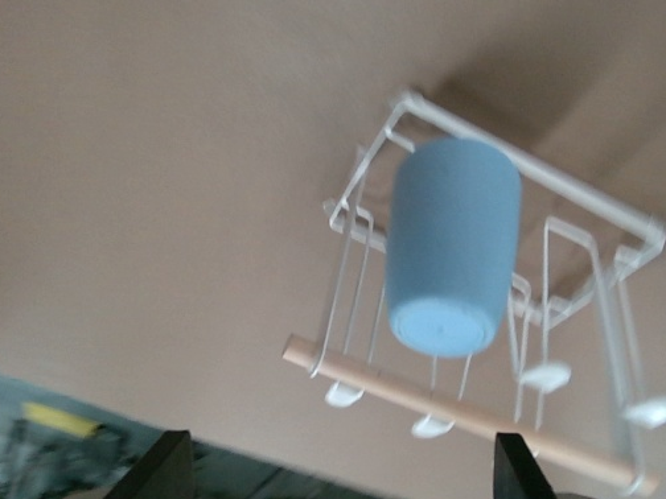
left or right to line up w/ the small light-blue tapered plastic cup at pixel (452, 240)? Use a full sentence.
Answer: The small light-blue tapered plastic cup at pixel (452, 240) lies to the gripper's right.
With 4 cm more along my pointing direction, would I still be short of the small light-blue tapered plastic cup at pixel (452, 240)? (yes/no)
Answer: Yes.
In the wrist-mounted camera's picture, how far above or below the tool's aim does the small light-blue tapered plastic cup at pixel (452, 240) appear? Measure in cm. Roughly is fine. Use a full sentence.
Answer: The gripper's vertical error to the small light-blue tapered plastic cup at pixel (452, 240), expressed in its own frame, is 7 cm up.
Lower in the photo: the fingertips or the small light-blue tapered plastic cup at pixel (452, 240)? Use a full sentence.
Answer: The fingertips are lower in the photo.
